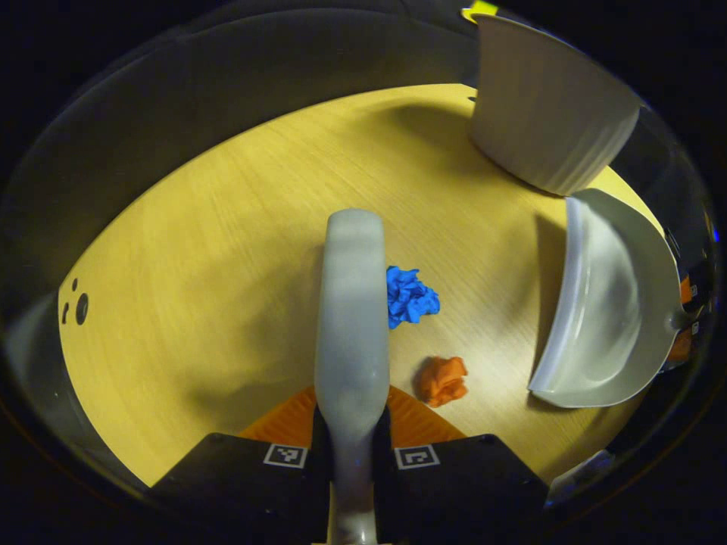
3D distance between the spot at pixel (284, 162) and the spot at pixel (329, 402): 26 centimeters
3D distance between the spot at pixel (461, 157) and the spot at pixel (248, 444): 34 centimeters
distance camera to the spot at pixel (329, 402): 10 centimeters
